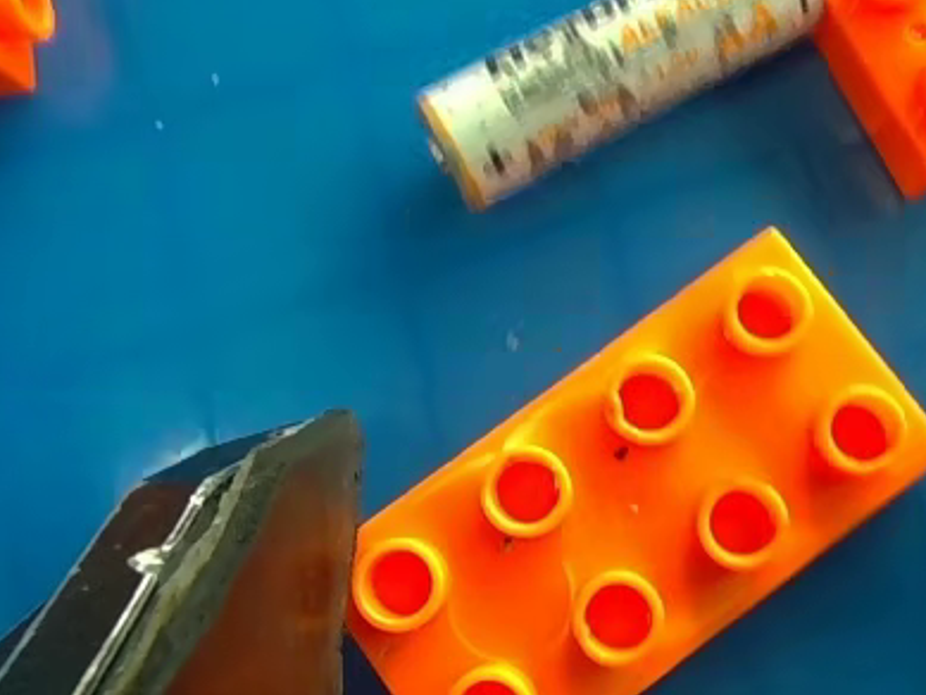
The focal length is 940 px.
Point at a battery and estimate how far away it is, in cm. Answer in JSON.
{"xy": [703, 17], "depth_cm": 10.4}
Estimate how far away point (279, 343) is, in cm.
10.7
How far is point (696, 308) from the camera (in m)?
0.10
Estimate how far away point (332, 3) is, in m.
0.11
